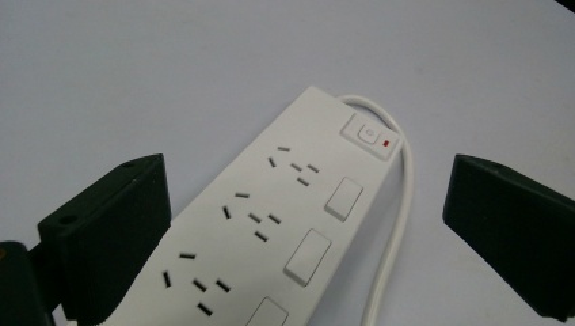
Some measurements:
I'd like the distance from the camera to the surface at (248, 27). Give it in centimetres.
31 cm
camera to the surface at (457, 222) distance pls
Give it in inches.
4 in
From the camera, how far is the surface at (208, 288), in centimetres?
14 cm
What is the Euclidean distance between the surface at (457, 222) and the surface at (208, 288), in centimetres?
11 cm
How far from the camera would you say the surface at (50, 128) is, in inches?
8 in
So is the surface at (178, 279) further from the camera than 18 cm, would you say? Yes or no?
no
